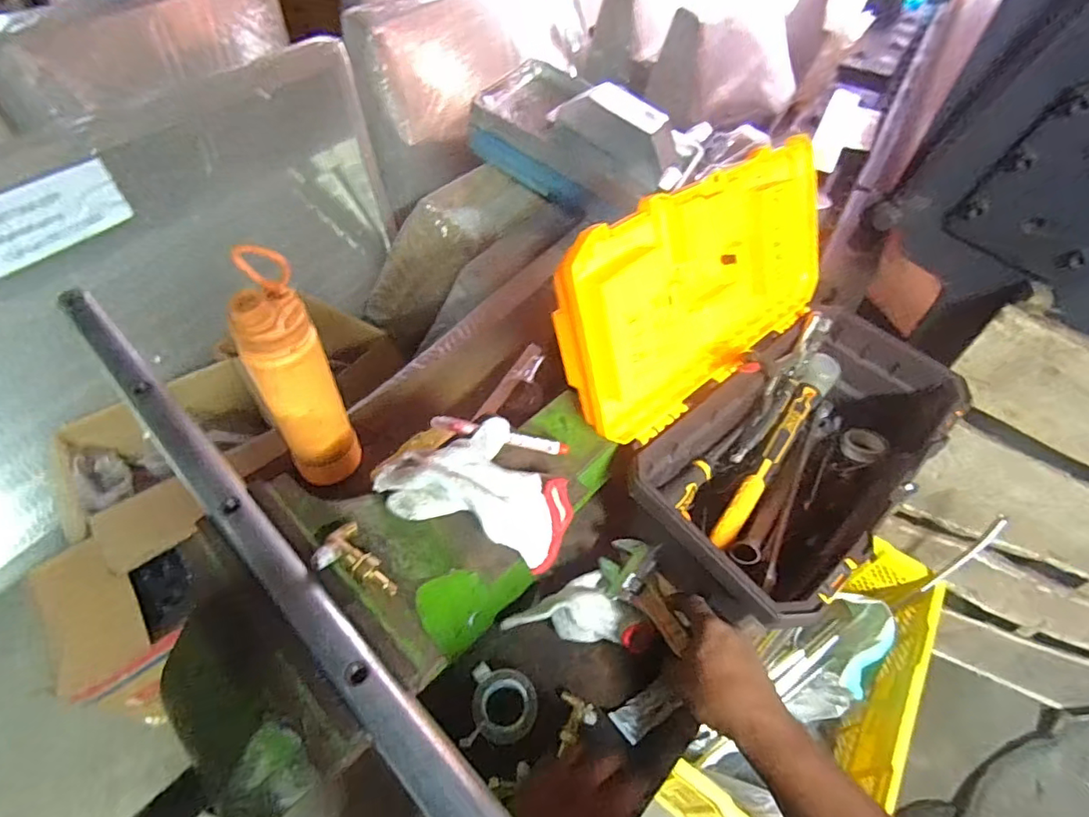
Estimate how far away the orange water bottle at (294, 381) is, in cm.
58.7
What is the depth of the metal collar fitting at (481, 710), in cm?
51.7
